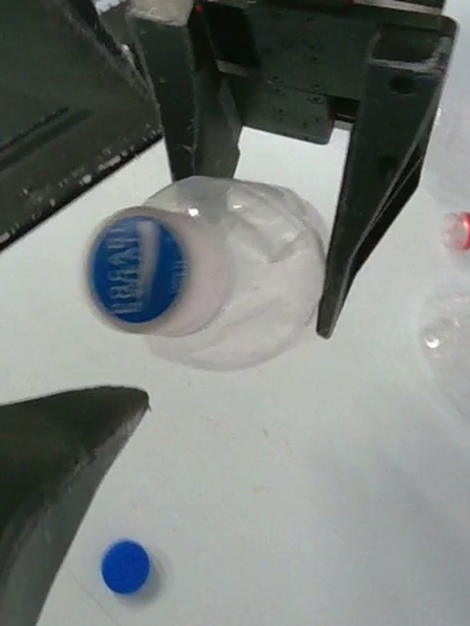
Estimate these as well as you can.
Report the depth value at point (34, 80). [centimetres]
11.9 centimeters
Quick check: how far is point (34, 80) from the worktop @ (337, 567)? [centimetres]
39.3 centimeters
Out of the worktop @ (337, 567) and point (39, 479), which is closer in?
point (39, 479)
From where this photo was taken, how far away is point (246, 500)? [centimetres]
42.6 centimeters
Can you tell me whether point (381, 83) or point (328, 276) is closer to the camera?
point (381, 83)
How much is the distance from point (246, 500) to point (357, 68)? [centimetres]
31.3 centimeters
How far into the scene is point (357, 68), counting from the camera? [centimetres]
19.0 centimeters
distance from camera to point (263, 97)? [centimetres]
23.1 centimeters
